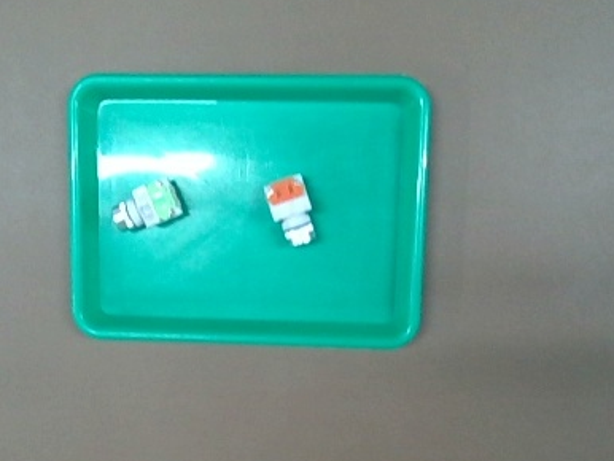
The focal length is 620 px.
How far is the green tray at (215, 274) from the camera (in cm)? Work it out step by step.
Real span ≈ 33.6 cm
Edges: (71, 209), (424, 212)
Span in pixels = √((424 - 71)² + (212 - 209)²) = 353 px
Depth = focal length · real span / span in pixels = 620 · 33.6 / 353 = 59.0 cm
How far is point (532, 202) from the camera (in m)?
0.585
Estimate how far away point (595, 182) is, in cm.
58.0
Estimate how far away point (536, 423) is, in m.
0.613
